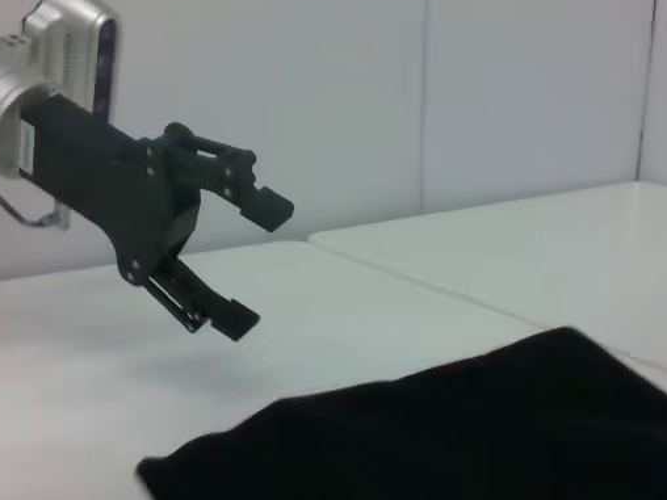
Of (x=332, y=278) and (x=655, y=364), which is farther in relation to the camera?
(x=332, y=278)

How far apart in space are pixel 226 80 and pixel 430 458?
54.4cm

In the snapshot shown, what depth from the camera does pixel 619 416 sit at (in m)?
0.442

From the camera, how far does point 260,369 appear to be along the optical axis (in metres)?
0.519

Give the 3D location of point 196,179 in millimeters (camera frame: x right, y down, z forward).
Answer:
(-73, -38, 425)

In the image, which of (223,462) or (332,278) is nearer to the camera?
(223,462)

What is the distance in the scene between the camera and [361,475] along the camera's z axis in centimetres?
38.3

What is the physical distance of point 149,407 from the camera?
0.466m

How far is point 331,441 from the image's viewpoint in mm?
415

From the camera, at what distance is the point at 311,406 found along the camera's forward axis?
45.7 cm

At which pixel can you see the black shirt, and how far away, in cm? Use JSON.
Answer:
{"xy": [486, 463], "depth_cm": 39.5}

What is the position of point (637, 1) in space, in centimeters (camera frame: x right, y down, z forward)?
(42.2, -34.5, 112.4)

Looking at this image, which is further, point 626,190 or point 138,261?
point 626,190

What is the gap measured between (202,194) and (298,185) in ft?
0.382

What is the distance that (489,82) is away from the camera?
1.021 meters

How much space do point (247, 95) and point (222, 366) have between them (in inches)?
16.04

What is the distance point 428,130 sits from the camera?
0.989 m

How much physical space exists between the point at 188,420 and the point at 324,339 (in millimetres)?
150
